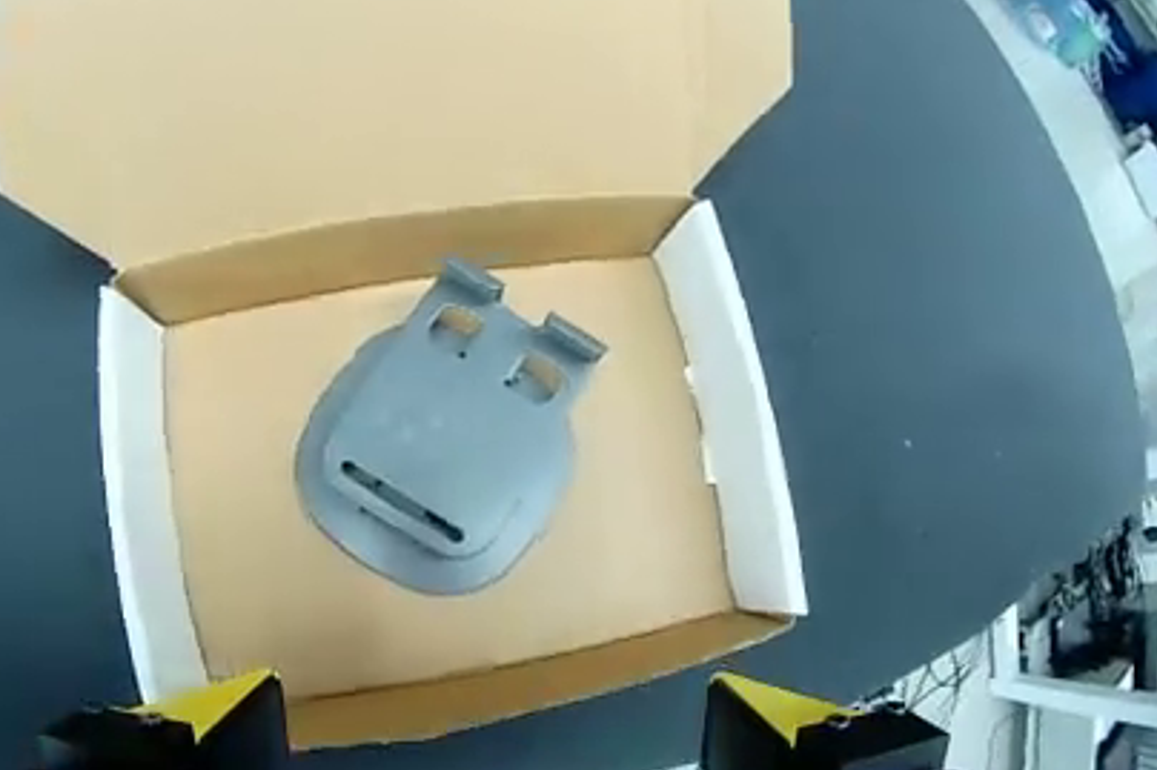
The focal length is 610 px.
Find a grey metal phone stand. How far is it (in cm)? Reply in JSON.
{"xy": [436, 450], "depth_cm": 17.9}
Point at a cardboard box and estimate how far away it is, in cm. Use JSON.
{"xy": [734, 456], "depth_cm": 18.5}
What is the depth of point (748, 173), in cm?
22.8
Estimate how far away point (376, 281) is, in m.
0.20
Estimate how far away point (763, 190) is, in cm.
22.8
